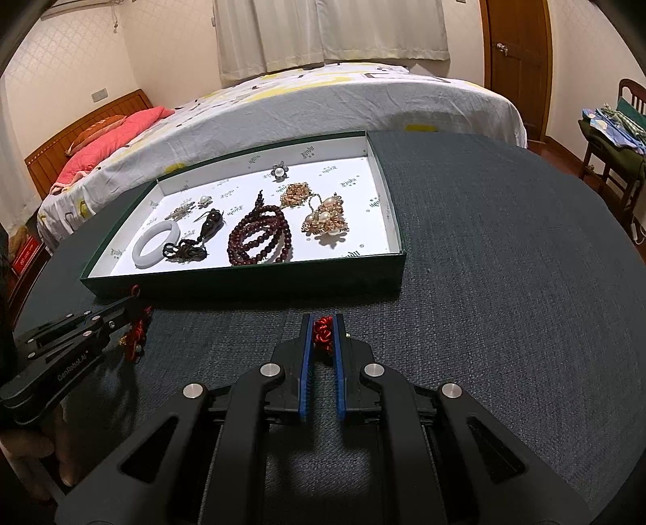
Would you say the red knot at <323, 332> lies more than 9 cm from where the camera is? Yes
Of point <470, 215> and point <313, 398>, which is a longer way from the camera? It would be point <470, 215>.
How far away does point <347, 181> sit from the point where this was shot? About 25.3 cm from the camera.
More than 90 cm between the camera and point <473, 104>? No
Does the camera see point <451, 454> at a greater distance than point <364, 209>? No
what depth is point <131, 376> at Close to 13.4 cm.
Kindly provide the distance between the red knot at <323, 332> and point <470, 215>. Roughly 17.1 cm in a straight line.
